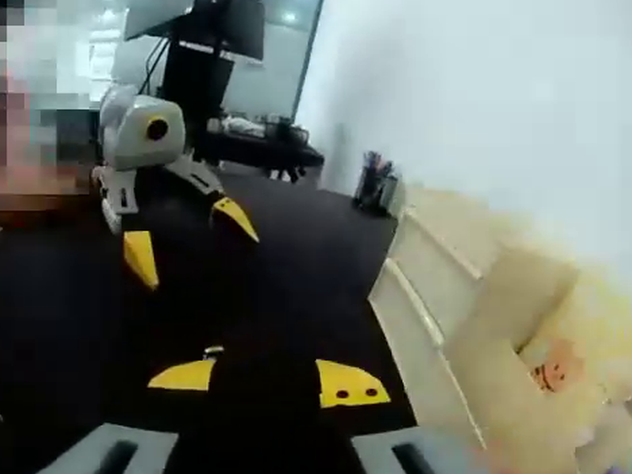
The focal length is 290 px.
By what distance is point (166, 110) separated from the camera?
0.210 metres

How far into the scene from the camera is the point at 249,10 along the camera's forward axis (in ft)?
3.226

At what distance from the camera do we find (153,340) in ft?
0.593

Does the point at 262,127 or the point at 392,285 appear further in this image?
the point at 262,127

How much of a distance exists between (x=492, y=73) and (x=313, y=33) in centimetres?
228.2

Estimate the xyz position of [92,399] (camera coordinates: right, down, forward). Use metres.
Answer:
(-0.133, 0.105, 0.116)

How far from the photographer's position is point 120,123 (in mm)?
192

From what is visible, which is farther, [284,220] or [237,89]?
[237,89]

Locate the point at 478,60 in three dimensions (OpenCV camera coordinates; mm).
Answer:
(331, -329, 409)

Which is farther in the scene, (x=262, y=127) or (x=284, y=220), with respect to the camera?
(x=262, y=127)

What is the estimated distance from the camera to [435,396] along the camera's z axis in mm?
179

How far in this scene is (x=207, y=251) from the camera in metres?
0.318

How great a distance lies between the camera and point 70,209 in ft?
0.945

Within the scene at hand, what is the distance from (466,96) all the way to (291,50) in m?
2.208

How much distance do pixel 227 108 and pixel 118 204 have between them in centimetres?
245.7

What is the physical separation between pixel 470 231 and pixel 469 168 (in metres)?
0.336

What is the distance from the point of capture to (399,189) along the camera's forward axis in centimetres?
68.6

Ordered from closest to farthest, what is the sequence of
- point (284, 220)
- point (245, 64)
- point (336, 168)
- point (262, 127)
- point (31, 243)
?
point (31, 243)
point (284, 220)
point (336, 168)
point (262, 127)
point (245, 64)

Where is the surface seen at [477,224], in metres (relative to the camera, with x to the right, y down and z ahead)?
(0.117, -0.008, 0.183)

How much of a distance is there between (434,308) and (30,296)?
0.348 metres

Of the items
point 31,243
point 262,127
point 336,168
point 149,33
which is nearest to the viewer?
point 31,243

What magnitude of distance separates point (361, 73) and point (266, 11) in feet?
5.607

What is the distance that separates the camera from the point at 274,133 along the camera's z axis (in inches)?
53.64
